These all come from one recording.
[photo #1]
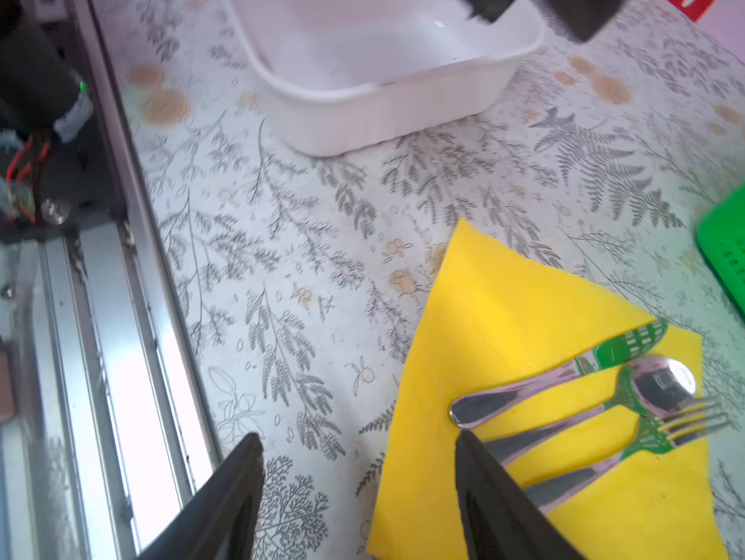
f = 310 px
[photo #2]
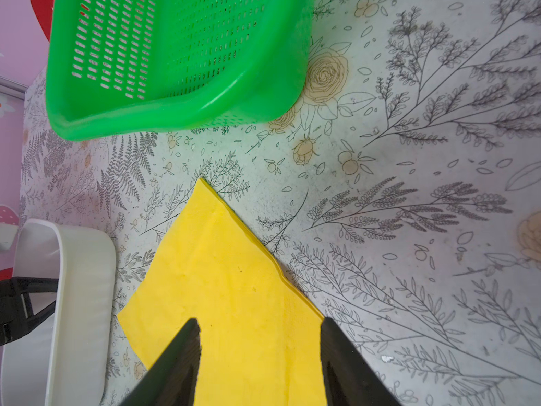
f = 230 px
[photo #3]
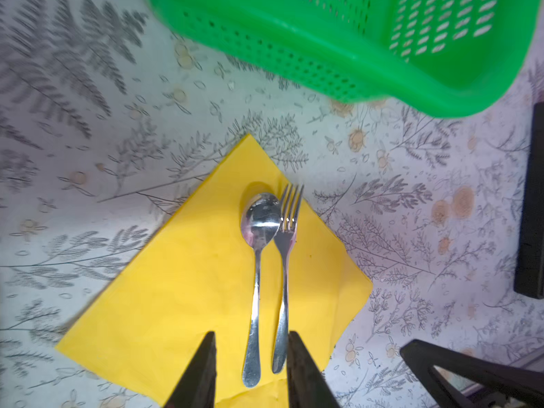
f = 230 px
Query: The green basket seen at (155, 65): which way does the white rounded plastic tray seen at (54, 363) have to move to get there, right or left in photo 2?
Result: right
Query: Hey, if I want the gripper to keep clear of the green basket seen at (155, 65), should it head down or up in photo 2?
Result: down
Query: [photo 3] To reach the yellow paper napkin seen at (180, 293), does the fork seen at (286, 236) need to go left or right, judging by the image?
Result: left
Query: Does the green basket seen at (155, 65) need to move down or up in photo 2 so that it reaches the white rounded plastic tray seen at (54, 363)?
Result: down
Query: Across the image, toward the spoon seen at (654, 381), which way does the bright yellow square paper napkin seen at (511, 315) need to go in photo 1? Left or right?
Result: right
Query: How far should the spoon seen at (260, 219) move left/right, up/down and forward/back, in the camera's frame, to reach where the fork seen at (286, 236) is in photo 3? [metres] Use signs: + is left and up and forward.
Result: [-0.024, -0.015, 0.026]
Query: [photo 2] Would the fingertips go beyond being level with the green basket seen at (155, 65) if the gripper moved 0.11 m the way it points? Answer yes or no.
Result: No
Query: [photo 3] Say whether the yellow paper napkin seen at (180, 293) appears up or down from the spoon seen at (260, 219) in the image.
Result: down
